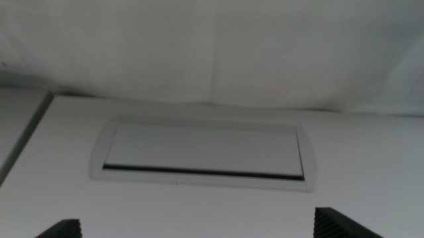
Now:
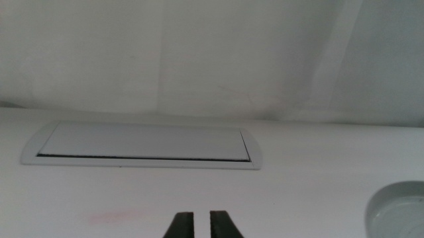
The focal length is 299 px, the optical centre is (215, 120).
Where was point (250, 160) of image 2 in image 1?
[303, 177]
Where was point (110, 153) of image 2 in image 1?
[167, 164]
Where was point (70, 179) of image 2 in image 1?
[134, 199]
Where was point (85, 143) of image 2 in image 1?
[143, 150]
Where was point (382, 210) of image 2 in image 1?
out of view
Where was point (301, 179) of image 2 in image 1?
[356, 207]
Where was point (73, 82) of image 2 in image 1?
[127, 77]
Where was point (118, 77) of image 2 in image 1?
[171, 73]
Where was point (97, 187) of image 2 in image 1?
[157, 210]
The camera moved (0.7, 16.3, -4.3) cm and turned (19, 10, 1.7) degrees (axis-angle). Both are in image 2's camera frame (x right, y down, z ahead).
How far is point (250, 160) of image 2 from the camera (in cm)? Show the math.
In image 1: (303, 177)
Lens distortion: small
With the camera's turn undone = (303, 177) rotated by (-19, -10, -1.7) degrees = (259, 284)
Parallax in y = 284 − 160 = 124 px
Pixels from centre = 284 − 120 = 164 px
Depth = (focal length × move down − pixels from centre × move ahead) ÷ parallax = (299 × 16.3 − 164 × (-4.3)) ÷ 124 = (4873.7 − (-705.2)) ÷ 124 = 5578.9 ÷ 124 = 45.0 cm
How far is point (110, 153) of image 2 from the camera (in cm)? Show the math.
In image 1: (167, 164)
Lens distortion: small
With the camera's turn undone = (167, 164) rotated by (-19, -10, -1.7) degrees = (105, 283)
Parallax in y = 283 − 153 = 130 px
Pixels from centre = 283 − 120 = 163 px
Depth = (focal length × move down − pixels from centre × move ahead) ÷ parallax = (299 × 16.3 − 163 × (-4.3)) ÷ 130 = (4873.7 − (-700.9)) ÷ 130 = 5574.6 ÷ 130 = 42.9 cm
